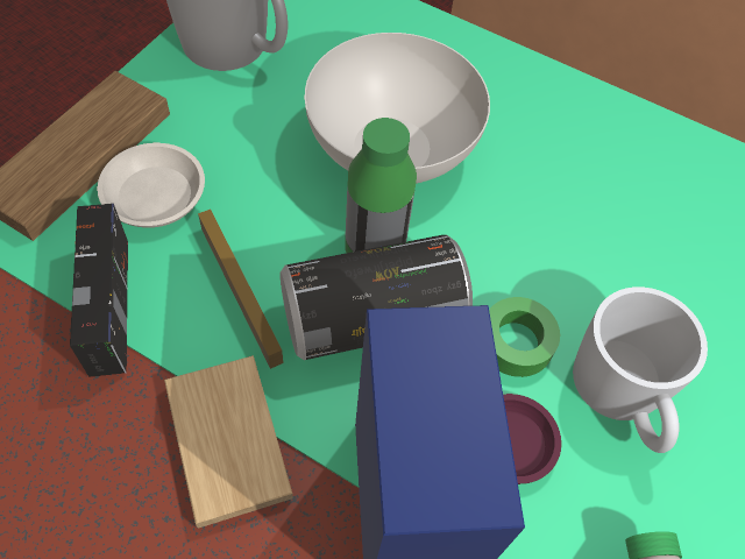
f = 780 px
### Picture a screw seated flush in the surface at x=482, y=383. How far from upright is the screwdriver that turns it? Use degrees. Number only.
0

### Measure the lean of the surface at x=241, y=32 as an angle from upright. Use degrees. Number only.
5

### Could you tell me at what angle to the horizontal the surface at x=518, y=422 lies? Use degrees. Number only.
0

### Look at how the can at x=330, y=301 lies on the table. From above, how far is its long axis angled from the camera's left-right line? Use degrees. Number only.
15

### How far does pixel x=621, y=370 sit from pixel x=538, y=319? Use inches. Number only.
3

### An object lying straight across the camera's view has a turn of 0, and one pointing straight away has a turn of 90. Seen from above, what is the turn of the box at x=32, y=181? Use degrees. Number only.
58

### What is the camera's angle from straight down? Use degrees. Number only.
31

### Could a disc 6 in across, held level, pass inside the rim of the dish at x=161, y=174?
Nope

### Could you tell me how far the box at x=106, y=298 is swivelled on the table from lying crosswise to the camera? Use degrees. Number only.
81

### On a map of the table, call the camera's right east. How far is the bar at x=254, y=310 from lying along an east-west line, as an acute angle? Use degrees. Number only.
62

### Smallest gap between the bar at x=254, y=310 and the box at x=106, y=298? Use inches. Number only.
2

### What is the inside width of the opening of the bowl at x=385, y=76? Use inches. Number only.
6

